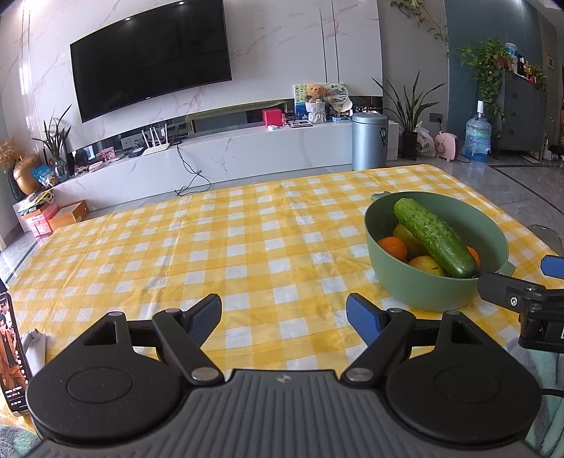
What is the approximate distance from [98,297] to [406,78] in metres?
2.48

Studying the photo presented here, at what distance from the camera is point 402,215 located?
1.036 feet

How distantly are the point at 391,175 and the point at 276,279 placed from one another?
444 mm

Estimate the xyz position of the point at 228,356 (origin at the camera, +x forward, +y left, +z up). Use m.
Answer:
(0.261, 0.059, -0.131)

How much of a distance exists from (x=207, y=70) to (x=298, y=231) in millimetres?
1630

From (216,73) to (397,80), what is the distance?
1469mm

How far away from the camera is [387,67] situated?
5.717ft

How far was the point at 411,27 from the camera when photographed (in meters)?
1.53

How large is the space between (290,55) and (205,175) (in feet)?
3.59

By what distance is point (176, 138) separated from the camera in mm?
1771

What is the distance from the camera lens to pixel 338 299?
12.43 inches

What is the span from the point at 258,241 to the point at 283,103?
1716 millimetres

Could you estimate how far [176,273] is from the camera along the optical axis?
383 mm

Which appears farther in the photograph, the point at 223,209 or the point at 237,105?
the point at 237,105

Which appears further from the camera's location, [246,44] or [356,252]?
[246,44]

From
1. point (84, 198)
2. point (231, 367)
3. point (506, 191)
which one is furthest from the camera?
point (84, 198)

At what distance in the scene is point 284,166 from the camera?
1815 millimetres

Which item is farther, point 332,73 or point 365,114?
point 332,73

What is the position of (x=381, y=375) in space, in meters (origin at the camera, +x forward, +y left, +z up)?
(0.061, -0.027, -0.038)

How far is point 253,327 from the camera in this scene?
292mm

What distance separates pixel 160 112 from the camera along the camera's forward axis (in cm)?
166.9

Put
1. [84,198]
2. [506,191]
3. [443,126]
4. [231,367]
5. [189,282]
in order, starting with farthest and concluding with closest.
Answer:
[443,126] → [84,198] → [506,191] → [189,282] → [231,367]

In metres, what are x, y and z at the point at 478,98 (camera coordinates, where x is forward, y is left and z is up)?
(1.864, -2.019, 1.419)
